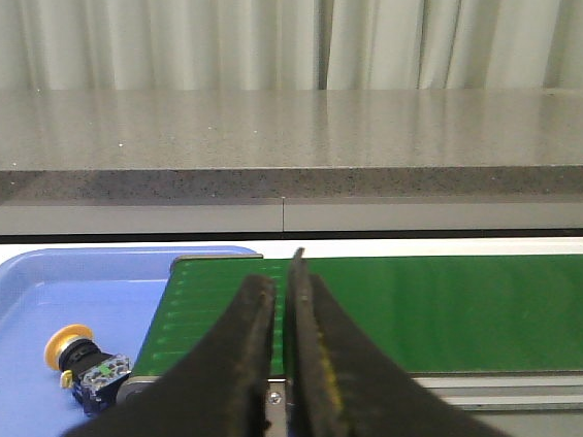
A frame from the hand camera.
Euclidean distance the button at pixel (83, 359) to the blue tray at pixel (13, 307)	0.158 m.
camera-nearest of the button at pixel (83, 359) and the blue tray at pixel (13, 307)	The button.
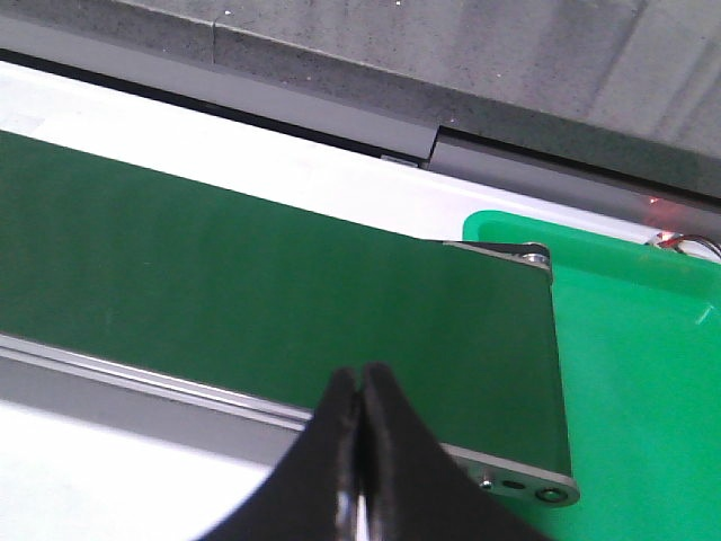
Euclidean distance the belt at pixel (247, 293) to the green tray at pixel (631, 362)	0.298 m.
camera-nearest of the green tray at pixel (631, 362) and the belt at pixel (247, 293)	The belt.
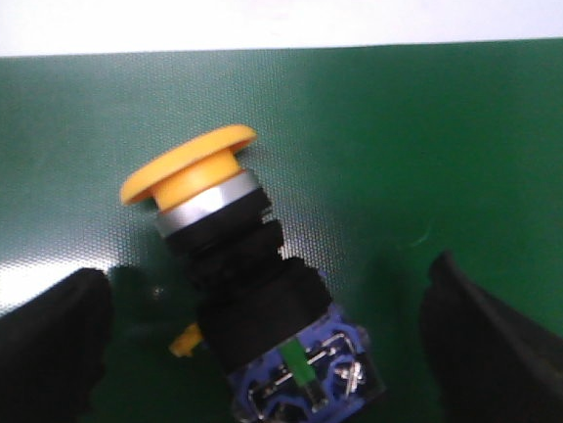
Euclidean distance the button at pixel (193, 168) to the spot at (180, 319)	0.049 m.
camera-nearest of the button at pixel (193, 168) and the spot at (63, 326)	The spot at (63, 326).
